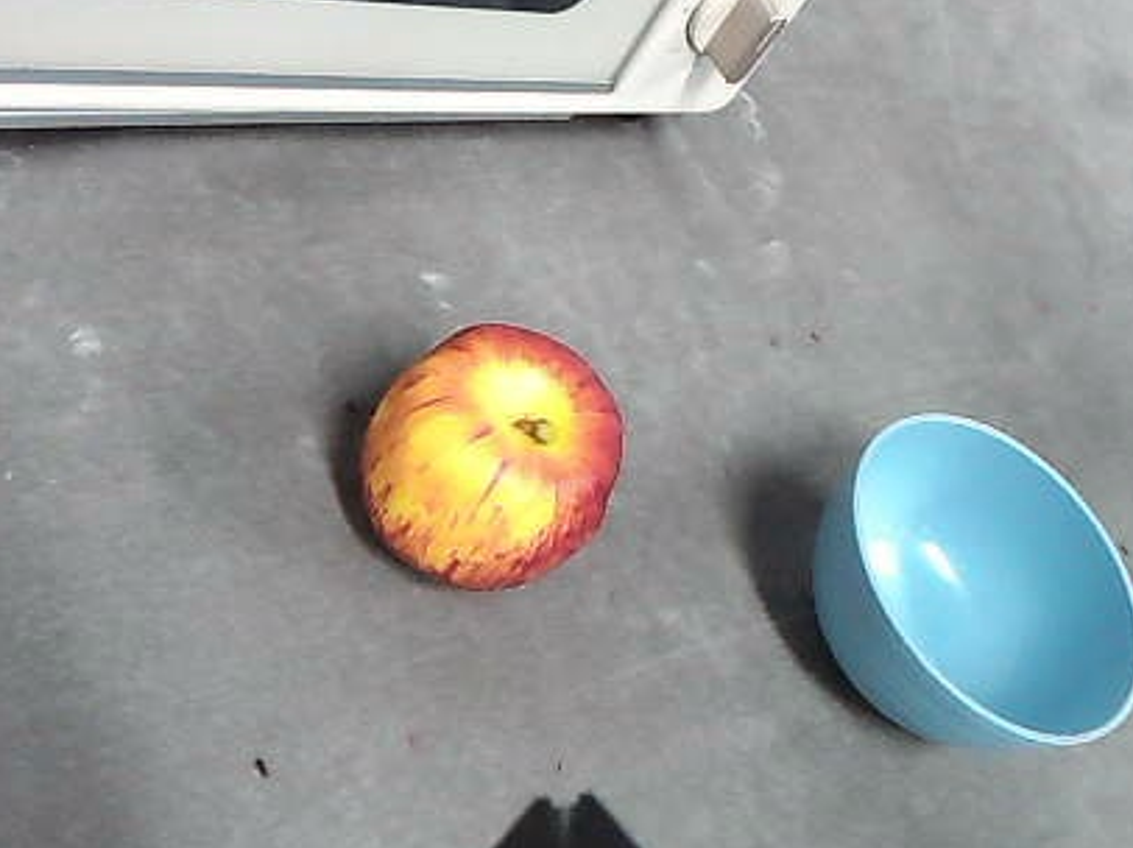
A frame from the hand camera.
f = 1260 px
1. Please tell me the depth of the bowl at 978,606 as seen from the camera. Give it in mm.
Somewhere near 482 millimeters.
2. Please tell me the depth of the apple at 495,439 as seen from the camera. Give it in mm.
Somewhere near 348 millimeters.
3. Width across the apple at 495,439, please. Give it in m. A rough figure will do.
Looks like 0.08 meters.
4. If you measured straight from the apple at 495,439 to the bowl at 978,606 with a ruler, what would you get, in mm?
Around 228 millimeters, point to point.
